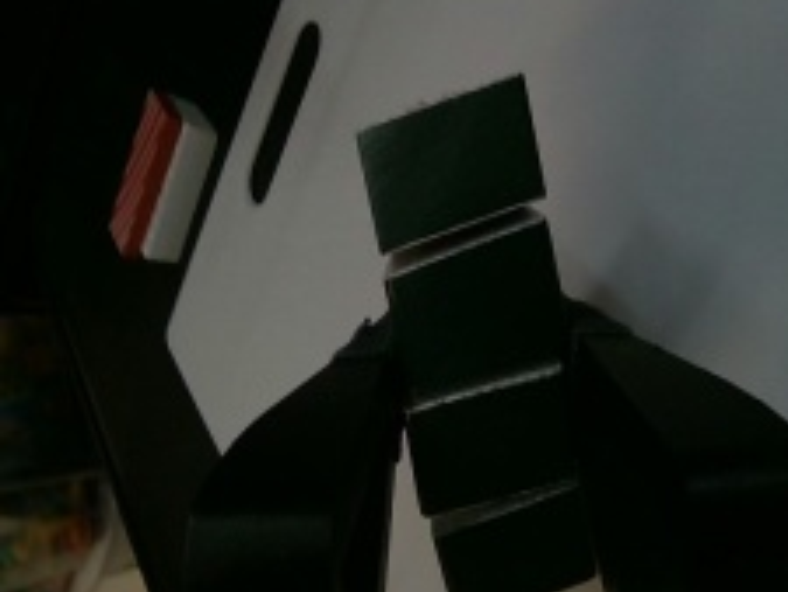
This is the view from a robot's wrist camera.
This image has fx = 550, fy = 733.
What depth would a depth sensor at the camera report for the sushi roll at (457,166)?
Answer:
0.112 metres
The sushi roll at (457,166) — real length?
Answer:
0.034 metres
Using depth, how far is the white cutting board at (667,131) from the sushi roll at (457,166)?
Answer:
0.101 metres
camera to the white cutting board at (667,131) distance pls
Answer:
0.182 metres
